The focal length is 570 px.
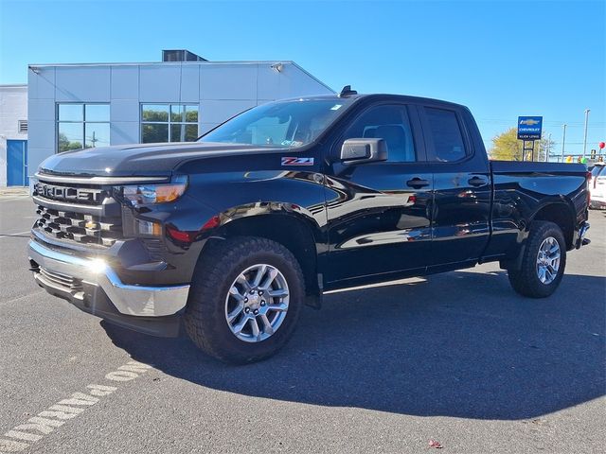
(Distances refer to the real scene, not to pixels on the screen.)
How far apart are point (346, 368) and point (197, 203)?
5.11 feet

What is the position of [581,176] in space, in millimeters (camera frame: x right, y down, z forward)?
(3284, -597, 6672)

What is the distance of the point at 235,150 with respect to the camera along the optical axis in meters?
4.04

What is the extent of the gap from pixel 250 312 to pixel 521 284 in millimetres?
3564

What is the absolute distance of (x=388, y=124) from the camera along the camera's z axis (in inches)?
196

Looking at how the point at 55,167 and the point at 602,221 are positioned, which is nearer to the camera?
the point at 55,167

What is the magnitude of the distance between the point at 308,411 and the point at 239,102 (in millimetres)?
19676

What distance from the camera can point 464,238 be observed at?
5379mm

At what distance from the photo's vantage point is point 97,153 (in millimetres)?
3941

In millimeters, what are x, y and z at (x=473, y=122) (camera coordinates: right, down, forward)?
(1767, -1081, 5855)

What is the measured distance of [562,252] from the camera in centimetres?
647

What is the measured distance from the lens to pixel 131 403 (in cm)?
336

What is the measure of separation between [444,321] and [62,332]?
3.35m

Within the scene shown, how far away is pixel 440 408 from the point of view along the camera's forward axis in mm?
3422

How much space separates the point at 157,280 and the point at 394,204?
2108 mm

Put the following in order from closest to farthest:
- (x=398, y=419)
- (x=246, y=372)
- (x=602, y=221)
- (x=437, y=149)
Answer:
(x=398, y=419)
(x=246, y=372)
(x=437, y=149)
(x=602, y=221)

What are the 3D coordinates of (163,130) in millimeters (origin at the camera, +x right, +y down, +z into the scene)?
(-5601, -3892, 22719)

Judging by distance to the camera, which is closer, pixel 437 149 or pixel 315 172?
pixel 315 172

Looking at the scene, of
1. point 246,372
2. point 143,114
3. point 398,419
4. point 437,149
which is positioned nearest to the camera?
point 398,419

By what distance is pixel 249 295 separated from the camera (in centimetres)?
394

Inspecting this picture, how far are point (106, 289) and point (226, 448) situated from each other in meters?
1.28

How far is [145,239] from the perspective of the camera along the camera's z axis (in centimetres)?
351

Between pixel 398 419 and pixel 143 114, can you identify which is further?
pixel 143 114
